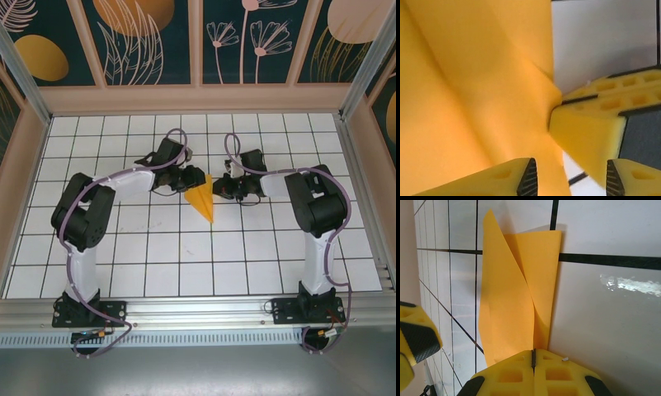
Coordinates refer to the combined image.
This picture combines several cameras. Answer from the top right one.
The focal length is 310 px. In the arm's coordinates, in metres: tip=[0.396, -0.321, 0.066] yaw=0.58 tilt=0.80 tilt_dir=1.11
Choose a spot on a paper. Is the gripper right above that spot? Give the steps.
Paper: at (412, 105)
Where the gripper would land: (493, 133)
Offset right in the image ~ -0.029 m
Offset up in the image ~ 0.016 m
Image right, in the arm's axes = (cos(yaw), sin(yaw)) = (cos(0.58), sin(0.58)) = (0.836, 0.548)
Image up, in the arm's axes = (-sin(yaw), cos(yaw)) = (-0.548, 0.836)
Move = offset right * image right + offset up * image up = -0.029 * (0.836, 0.548) + 0.016 * (-0.548, 0.836) = (-0.033, -0.003) m
Target = tip + move = (0.396, -0.321) + (-0.033, -0.003) = (0.363, -0.324) m
Length of the move = sqrt((-0.033)**2 + (-0.003)**2) = 0.033 m
Lined up (within 0.02 m)? 0.033 >= 0.02, so no
